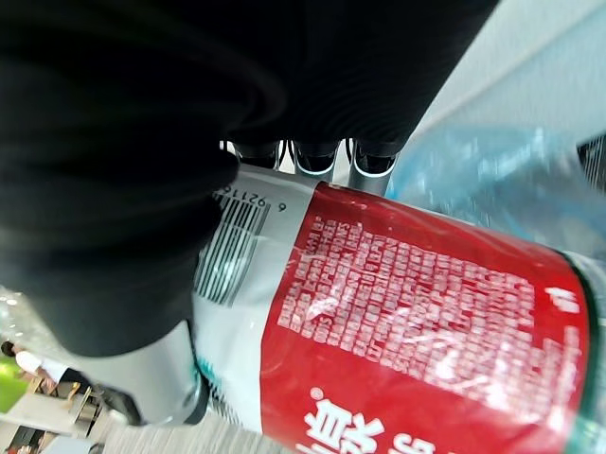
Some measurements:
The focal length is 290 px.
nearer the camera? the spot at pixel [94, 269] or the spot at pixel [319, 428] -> spot at pixel [94, 269]
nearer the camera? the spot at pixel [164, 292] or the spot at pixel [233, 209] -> spot at pixel [164, 292]
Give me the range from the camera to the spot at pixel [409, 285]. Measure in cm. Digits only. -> 7.9
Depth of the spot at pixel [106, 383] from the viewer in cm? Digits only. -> 7.0
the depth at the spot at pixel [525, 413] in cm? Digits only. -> 6.7
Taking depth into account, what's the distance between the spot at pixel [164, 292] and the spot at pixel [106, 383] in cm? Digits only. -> 3.2
